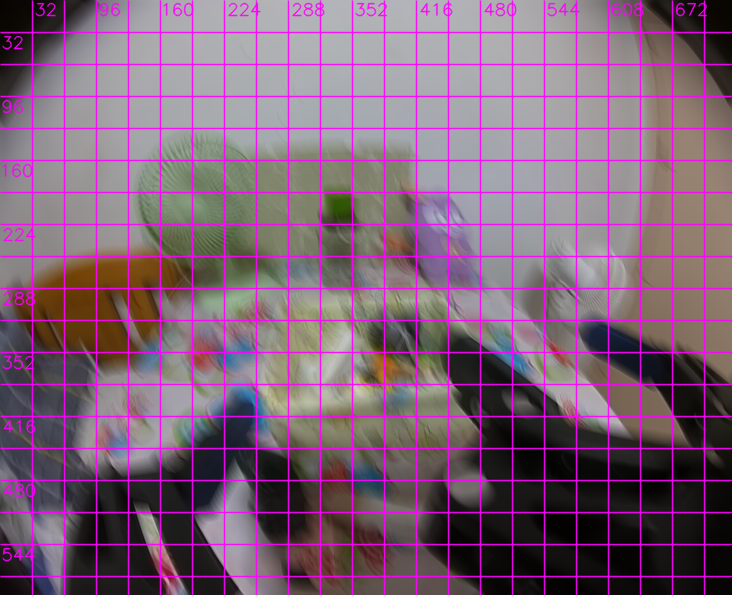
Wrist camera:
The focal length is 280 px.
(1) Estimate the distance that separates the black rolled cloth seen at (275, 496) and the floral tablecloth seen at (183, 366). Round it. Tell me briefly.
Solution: roughly 27cm
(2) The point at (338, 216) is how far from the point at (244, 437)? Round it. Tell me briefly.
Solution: Straight line: 46cm.
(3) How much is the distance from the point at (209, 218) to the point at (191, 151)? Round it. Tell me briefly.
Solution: Straight line: 11cm.
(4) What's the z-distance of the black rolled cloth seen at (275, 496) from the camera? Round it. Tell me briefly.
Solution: Approximately 18cm.
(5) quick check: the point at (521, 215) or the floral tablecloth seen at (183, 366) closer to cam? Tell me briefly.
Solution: Closer: the floral tablecloth seen at (183, 366)
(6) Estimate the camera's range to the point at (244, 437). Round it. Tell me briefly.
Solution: Around 10cm.
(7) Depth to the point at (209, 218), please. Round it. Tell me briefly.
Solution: That's 36cm.
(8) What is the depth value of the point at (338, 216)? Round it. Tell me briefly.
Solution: Estimated at 49cm.
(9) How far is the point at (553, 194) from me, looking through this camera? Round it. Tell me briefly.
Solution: Around 67cm.
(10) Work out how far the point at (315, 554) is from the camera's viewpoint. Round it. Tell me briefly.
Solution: Its depth is about 16cm.
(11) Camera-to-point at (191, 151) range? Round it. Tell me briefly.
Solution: Its depth is about 30cm.
